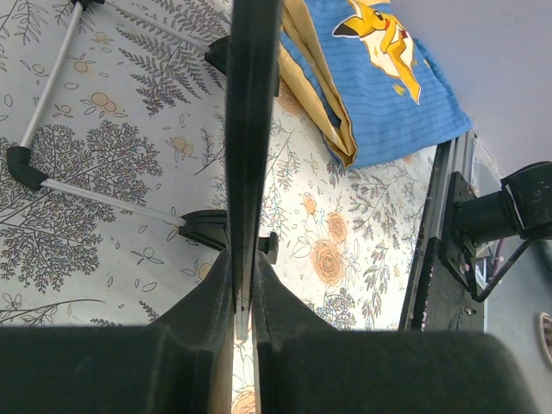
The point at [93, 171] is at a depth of 21.4 centimeters.
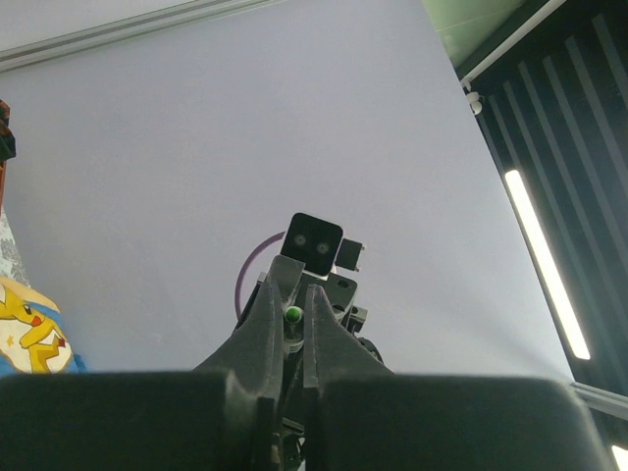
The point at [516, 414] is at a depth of 3.2 centimeters.
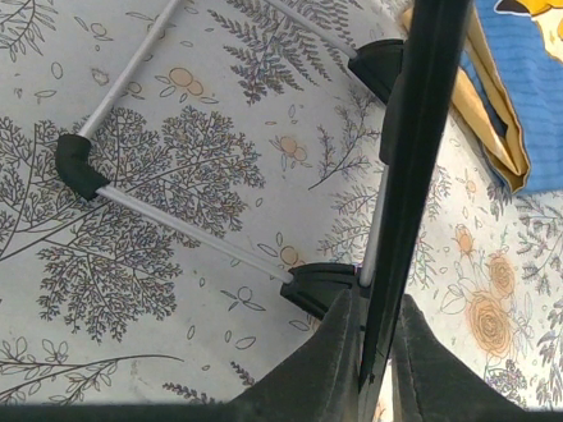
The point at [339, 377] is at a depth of 8.7 centimeters.
